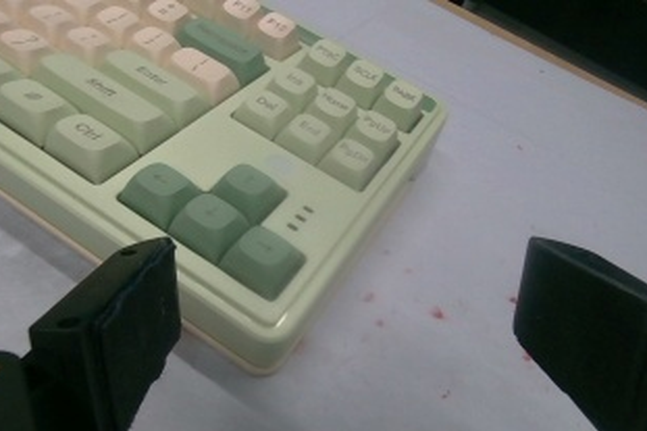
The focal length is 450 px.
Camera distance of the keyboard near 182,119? 16 cm or so.
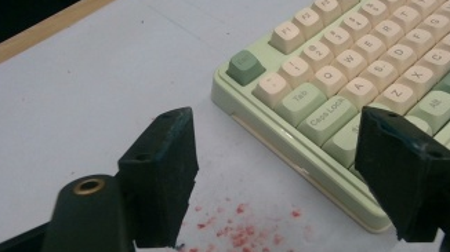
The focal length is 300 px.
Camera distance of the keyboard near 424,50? 18 cm or so.
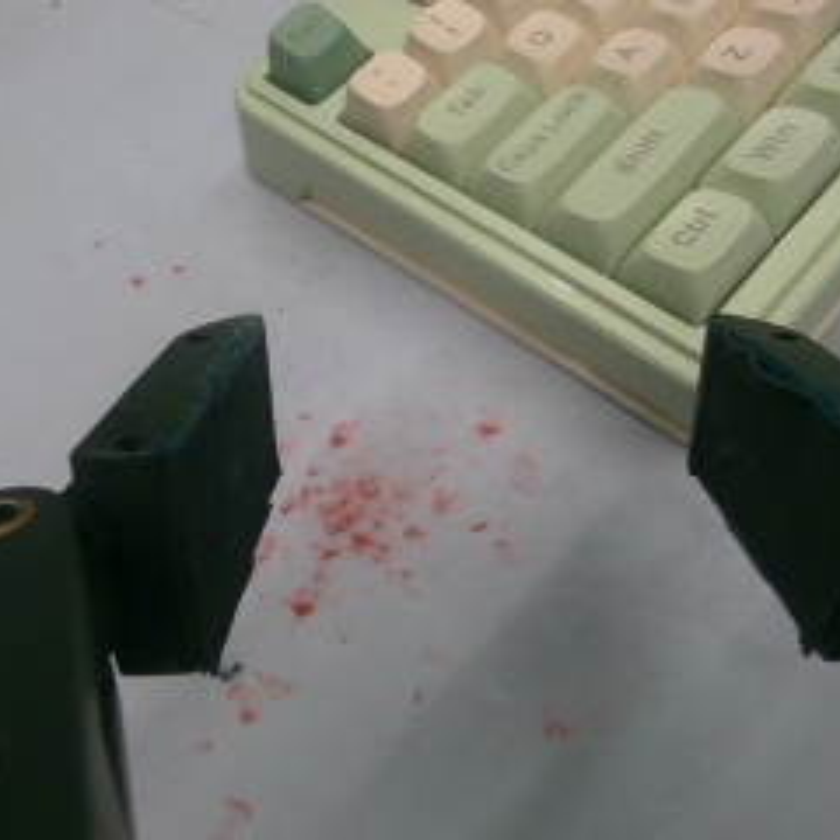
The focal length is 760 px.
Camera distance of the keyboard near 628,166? 14 cm or so.
